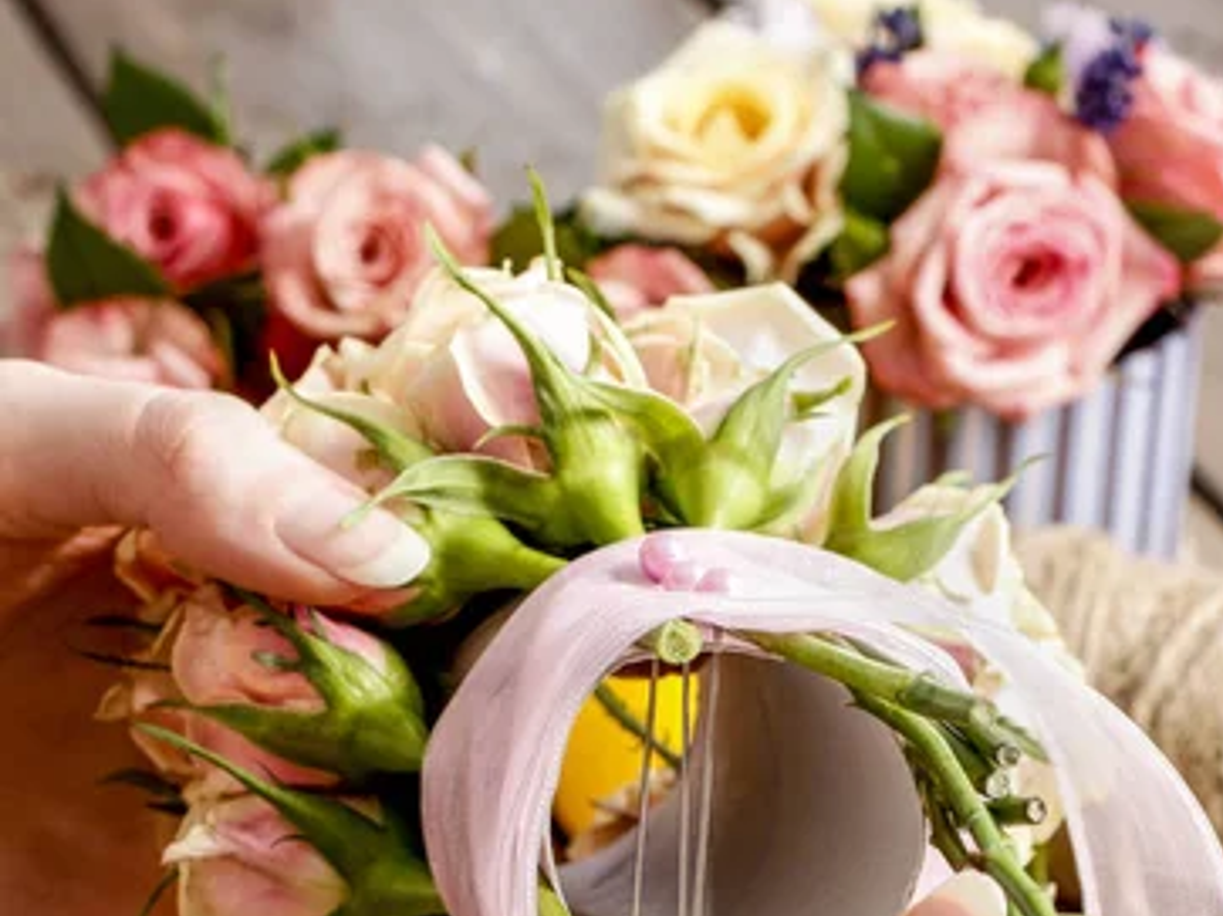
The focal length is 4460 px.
1. the pink rose at pixel 1008,288 or the sheer pink ribbon nearer to camera
the sheer pink ribbon
2. For my lab report, what is the width of the pink rose at pixel 1008,288? Roughly is fine.
5 centimetres
3. Distance between the sheer pink ribbon at pixel 1119,863 and the pink rose at pixel 1008,288 please
Roughly is fine.
27 centimetres
